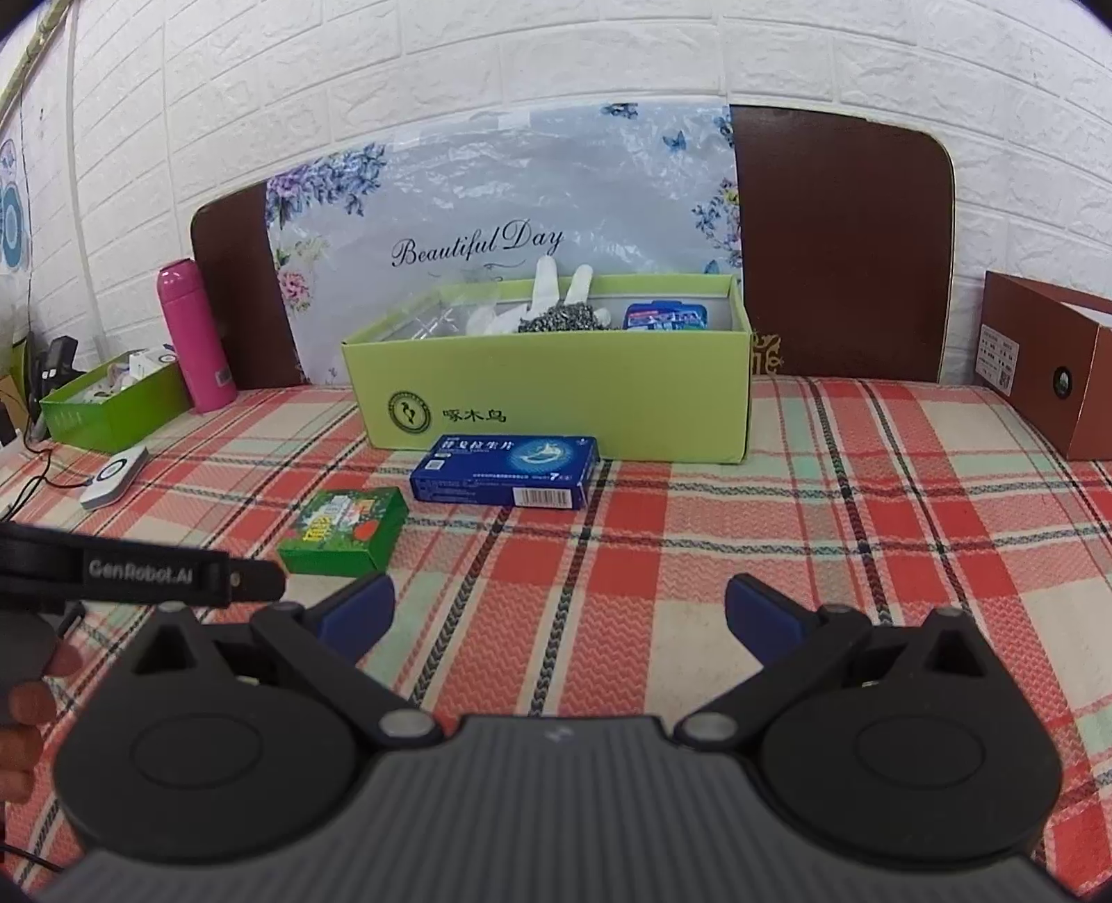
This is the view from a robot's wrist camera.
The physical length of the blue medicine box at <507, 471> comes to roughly 4.4 inches.
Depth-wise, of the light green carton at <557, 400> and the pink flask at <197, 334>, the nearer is the light green carton.
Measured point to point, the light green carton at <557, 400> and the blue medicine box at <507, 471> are 2.2 inches apart.
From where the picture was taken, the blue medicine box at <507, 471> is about 12.0 inches away.
